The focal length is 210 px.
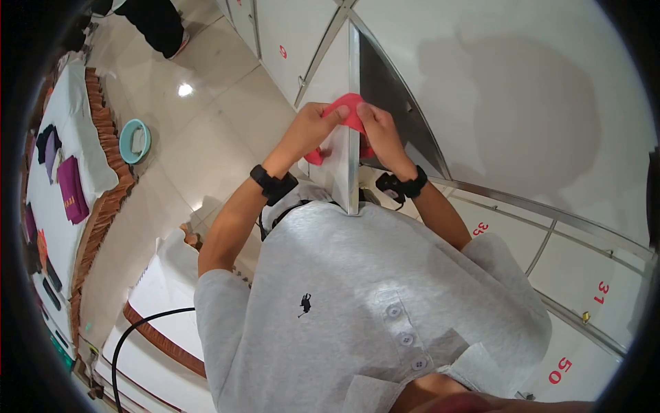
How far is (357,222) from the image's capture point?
0.348 meters

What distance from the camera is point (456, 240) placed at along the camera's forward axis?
366 millimetres

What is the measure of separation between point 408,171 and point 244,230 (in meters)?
0.294

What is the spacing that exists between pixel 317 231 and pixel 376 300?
0.568 feet

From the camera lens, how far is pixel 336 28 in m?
0.331

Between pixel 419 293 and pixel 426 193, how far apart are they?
20.5 centimetres

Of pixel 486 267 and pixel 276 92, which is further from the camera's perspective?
pixel 276 92

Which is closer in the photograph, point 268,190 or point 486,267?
point 486,267

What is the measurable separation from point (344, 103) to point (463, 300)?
0.317 m

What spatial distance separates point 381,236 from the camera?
0.315 metres

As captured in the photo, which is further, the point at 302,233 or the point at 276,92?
the point at 276,92

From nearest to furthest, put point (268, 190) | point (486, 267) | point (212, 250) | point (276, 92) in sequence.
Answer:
1. point (486, 267)
2. point (212, 250)
3. point (268, 190)
4. point (276, 92)

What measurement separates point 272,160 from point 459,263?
0.320 m

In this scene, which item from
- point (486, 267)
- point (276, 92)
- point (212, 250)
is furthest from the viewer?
point (276, 92)

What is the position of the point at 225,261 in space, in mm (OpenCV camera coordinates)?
(-196, 103, 308)

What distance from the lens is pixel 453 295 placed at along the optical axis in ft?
0.640

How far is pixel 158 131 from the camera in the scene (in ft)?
3.312

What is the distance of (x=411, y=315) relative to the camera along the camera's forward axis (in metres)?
0.183

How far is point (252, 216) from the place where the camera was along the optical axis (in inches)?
12.56

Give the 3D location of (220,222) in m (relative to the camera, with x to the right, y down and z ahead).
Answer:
(-0.196, 0.036, 0.301)

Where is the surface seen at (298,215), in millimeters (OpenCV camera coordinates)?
(-73, 27, 359)

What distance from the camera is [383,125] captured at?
12.73 inches

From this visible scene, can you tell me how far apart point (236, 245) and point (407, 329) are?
0.284 m
